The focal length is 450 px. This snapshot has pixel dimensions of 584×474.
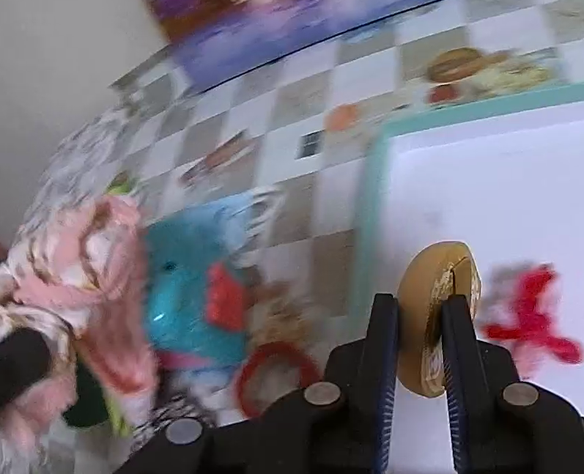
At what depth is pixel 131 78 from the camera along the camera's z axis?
60.8cm

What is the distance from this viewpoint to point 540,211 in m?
0.225

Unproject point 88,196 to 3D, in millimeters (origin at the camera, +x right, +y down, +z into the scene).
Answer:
(-296, -48, 598)

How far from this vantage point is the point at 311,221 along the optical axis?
1.075 ft

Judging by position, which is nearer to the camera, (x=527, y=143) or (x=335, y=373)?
(x=335, y=373)

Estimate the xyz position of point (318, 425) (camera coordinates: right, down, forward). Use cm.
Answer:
(0.3, 3.4, 7.6)

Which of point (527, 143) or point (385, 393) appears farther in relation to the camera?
point (527, 143)

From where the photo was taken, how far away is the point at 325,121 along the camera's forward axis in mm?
372

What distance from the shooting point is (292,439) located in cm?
7.2

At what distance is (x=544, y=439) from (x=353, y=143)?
30.0cm

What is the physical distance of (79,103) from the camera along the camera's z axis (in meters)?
0.758

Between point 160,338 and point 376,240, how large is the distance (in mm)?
142

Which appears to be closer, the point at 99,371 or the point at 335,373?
the point at 335,373

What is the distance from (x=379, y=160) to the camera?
283mm

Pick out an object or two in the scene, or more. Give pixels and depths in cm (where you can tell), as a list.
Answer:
- red ring [275, 376]
- tan round puff [433, 300]: 11.7 cm
- red yarn bow [535, 325]: 18.0 cm

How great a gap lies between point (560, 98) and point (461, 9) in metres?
0.175

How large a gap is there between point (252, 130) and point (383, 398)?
1.238 ft

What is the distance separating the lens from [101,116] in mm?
743
